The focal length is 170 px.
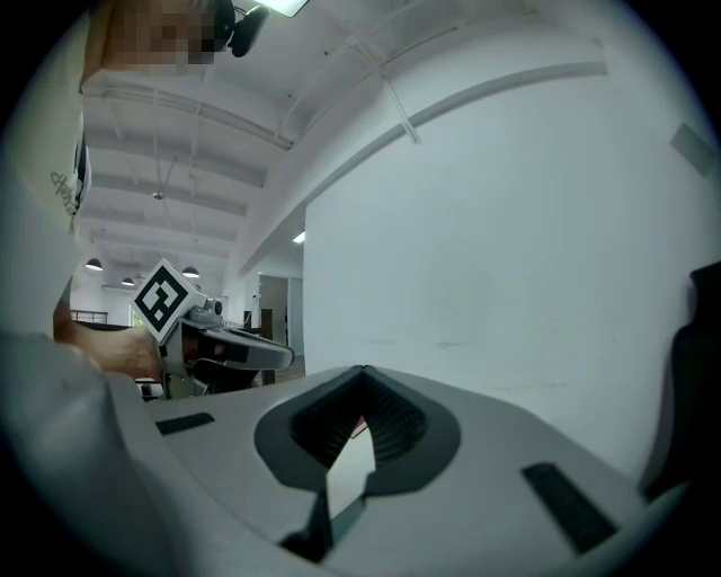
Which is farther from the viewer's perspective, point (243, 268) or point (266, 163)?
point (243, 268)

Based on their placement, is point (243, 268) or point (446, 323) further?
point (243, 268)

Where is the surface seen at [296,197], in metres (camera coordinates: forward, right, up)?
(1.394, -0.585, 0.813)

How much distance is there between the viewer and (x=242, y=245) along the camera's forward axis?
117.75 inches

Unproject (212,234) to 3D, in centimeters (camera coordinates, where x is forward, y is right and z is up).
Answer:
(339.6, -375.8, 131.4)

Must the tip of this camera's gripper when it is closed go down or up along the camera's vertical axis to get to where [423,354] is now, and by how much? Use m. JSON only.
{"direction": "down", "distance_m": 0.199}

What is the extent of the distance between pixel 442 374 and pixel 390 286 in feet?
1.31

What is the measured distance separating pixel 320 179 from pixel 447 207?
0.96 m

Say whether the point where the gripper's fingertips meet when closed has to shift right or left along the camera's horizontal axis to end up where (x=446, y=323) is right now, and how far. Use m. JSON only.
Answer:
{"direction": "right", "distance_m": 0.304}

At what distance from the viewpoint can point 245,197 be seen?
280.9 cm

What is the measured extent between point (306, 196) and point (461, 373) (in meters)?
1.49

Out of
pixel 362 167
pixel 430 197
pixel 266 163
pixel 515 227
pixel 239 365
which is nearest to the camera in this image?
pixel 239 365

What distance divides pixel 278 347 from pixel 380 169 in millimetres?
970

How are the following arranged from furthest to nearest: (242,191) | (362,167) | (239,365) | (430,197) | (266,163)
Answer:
(242,191), (266,163), (362,167), (430,197), (239,365)

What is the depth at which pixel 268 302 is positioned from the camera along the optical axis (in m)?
3.98

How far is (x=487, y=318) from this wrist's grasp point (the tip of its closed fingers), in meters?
0.54

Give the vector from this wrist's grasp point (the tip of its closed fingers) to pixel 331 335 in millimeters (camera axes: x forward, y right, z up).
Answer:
(842, -161, -225)

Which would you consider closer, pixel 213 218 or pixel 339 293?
pixel 339 293

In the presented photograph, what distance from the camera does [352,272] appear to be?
88.3 cm

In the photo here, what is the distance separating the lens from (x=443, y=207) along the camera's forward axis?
22.90 inches

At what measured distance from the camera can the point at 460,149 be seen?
1.735 feet

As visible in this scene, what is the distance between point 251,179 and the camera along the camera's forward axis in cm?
233.0

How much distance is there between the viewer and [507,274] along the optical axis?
1.402 feet

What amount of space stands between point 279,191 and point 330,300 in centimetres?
167.1

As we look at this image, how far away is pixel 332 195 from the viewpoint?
1.09 meters

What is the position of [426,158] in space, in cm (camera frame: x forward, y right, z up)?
(63.3, 29.5, 58.1)
